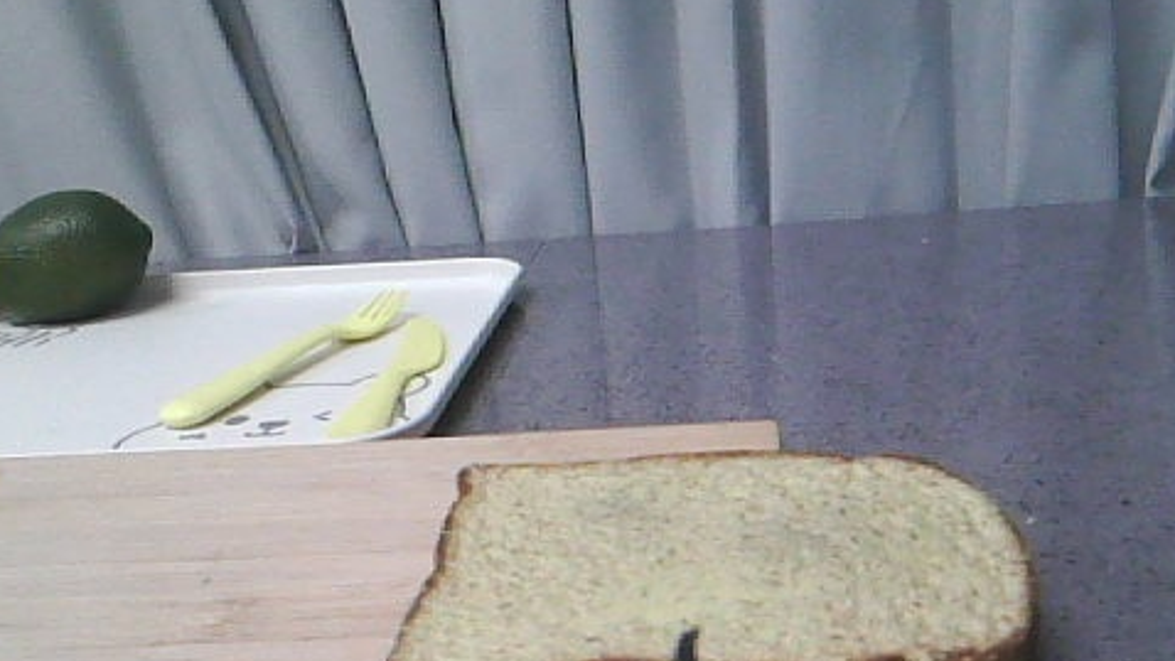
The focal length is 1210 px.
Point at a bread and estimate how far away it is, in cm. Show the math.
Location: (721, 593)
Edge pixels: (405, 622), (1033, 584)
Apparent size = sqrt((1033 - 405)^2 + (622 - 584)^2) = 629 px
Physical size: about 13.7 cm
Distance = focal length * physical size / apparent size = 1210 * 13.7 / 629 = 26.4 cm
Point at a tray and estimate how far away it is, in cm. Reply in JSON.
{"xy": [11, 359], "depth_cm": 58.9}
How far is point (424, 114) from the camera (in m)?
0.739
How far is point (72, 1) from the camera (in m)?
0.729
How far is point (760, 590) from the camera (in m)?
0.264
